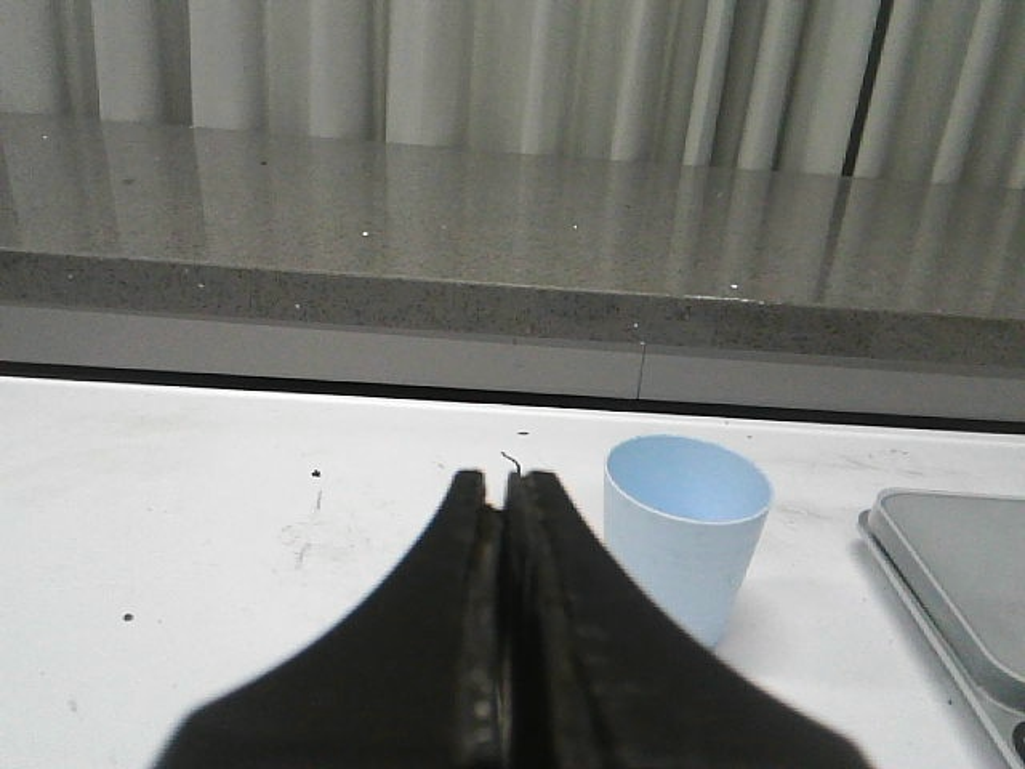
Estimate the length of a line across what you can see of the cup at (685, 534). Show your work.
Actual size ≈ 6.6 cm
Opposite edges: (605, 503), (750, 559)
Size in pixels = √((750 - 605)² + (559 - 503)²) = 155 px
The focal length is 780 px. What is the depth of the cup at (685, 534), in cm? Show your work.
Depth = focal length · actual size / size in pixels = 780 · 6.6 / 155 = 33.2 cm
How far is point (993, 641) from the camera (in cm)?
33.9
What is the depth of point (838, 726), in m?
0.336
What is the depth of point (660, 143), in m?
1.062
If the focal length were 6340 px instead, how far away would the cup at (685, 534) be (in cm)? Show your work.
Depth = focal length · actual size / size in pixels = 6340 · 6.6 / 155 = 270.0 cm
